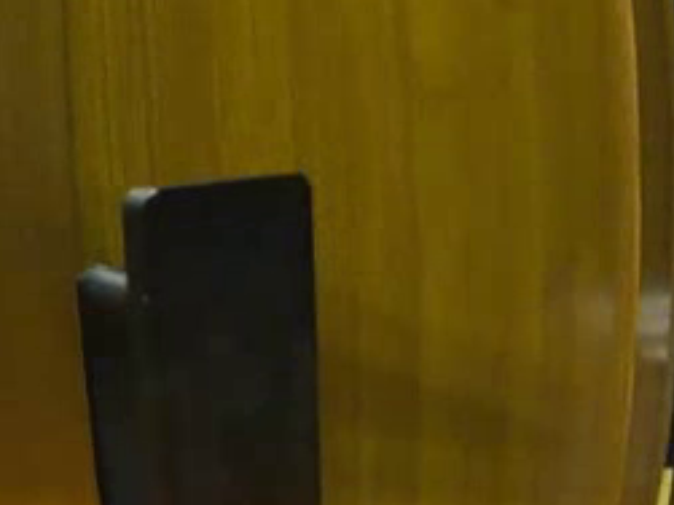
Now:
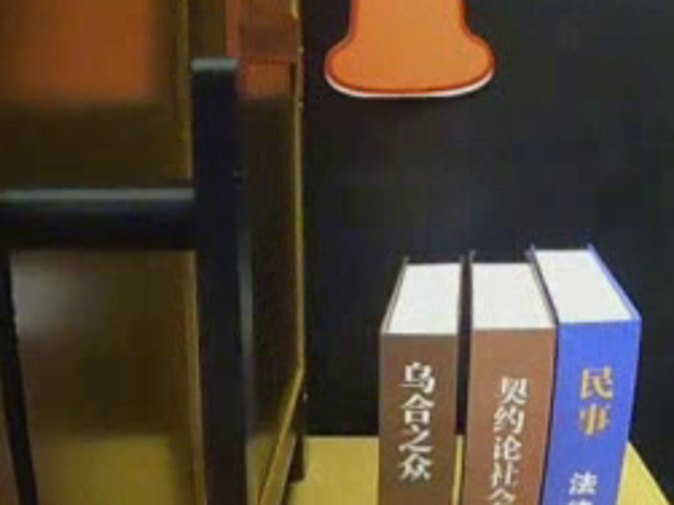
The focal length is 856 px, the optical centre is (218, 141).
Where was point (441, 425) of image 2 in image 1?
out of view
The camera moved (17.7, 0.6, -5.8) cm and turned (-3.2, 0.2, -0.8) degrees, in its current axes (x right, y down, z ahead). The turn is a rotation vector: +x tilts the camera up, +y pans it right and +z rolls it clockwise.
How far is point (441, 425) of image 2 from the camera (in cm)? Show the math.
Match in image 1: out of view, so can't triangulate
Depth: about 37.8 cm
